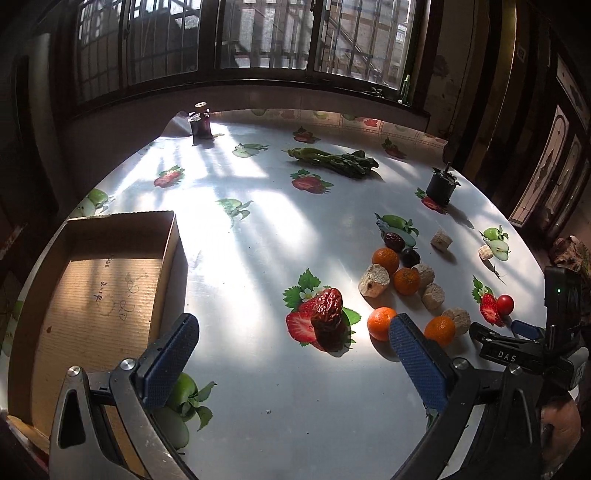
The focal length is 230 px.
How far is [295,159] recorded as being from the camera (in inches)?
18.14

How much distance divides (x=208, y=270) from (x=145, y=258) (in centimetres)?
8.7

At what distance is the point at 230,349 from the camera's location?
0.179m

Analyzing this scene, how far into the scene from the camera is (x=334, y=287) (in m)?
0.240

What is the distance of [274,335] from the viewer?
0.639ft

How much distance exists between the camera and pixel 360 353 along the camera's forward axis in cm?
18.8

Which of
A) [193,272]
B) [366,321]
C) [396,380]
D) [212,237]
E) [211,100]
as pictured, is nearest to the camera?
[396,380]

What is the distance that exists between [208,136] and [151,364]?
2.054 ft

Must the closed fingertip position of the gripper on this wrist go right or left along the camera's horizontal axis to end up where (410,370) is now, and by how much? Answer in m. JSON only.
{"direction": "right", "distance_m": 0.051}

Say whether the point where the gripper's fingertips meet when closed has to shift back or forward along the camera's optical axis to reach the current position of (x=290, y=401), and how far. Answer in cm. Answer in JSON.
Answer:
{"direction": "forward", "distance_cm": 2.3}

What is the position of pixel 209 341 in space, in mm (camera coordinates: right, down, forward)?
(-76, 84, 182)

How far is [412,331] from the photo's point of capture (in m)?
0.086

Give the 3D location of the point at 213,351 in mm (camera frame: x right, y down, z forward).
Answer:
(-71, 91, 176)

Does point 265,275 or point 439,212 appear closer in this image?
point 265,275

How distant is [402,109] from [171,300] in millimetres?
1444

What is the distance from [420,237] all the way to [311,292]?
21.1 cm

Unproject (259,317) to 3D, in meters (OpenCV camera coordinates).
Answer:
(-0.033, 0.065, 0.206)

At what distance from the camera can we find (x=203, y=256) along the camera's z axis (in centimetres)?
25.0

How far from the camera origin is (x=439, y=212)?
383mm

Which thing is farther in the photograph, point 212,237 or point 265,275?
point 212,237

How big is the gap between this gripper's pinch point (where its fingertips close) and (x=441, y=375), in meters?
0.090

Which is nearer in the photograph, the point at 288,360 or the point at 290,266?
the point at 288,360

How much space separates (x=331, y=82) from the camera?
102.4 centimetres

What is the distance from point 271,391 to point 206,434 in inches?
2.67

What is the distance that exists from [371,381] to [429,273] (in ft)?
0.469

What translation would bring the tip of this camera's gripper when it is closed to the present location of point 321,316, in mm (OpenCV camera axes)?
(23, 24, 57)

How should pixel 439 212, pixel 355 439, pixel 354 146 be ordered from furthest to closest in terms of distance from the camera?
pixel 354 146 → pixel 439 212 → pixel 355 439
